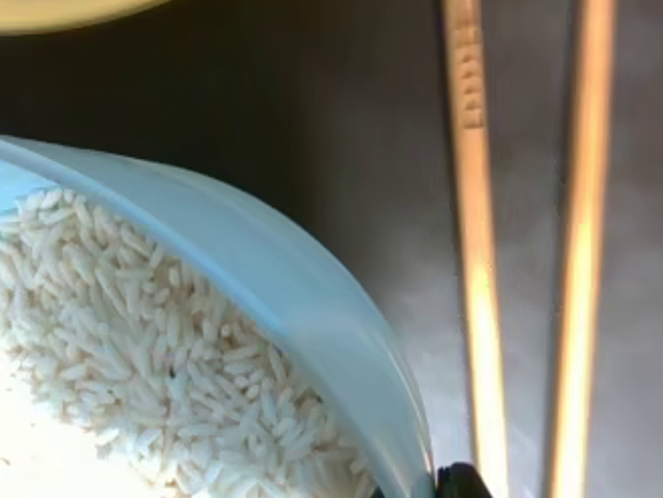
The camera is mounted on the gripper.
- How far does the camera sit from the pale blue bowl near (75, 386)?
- That's 13.3 cm.
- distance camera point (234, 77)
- About 15.2 cm.
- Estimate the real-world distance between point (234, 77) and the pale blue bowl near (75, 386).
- Straight line: 7.3 cm.
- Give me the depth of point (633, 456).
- It's 16.7 cm away.
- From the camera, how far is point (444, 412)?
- It's 16.4 cm away.
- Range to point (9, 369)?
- 13.5 cm from the camera.
